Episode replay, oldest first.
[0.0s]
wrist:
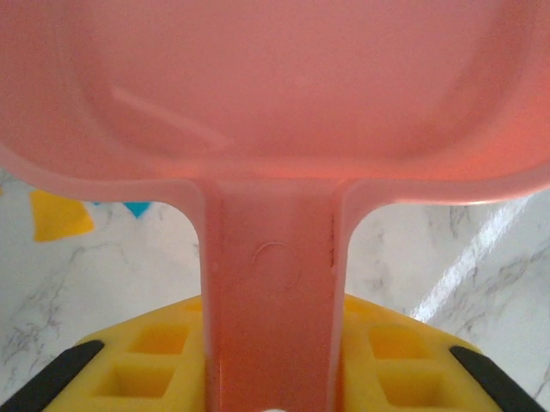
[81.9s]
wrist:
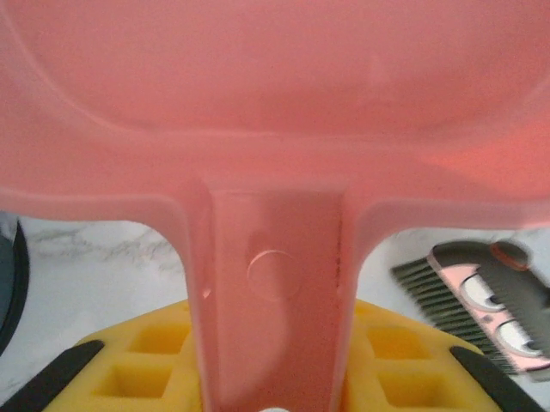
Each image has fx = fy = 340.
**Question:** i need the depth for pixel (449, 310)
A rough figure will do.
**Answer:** 32 cm

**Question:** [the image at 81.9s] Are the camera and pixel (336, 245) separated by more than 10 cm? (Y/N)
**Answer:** N

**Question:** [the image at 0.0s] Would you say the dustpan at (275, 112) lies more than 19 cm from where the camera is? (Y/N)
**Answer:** N

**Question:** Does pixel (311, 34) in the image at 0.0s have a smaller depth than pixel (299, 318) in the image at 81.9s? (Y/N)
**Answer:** N

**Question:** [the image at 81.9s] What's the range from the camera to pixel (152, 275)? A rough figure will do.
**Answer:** 31 cm

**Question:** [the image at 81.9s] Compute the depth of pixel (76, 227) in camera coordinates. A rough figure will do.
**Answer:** 30 cm

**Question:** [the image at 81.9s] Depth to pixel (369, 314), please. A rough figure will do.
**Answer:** 8 cm

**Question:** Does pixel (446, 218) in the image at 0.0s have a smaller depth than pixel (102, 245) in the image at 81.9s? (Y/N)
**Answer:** Y

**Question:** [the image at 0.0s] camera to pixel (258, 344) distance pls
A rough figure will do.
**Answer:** 6 cm

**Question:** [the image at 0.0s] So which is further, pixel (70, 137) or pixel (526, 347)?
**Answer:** pixel (526, 347)

